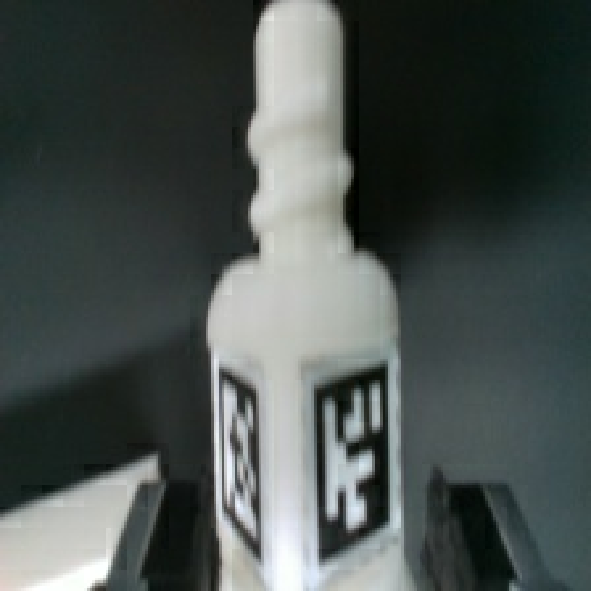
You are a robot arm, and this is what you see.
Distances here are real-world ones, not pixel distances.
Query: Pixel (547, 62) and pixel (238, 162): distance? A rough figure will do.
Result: 8 cm
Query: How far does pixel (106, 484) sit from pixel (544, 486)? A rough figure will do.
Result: 13 cm
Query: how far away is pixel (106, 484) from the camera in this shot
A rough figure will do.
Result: 13 cm
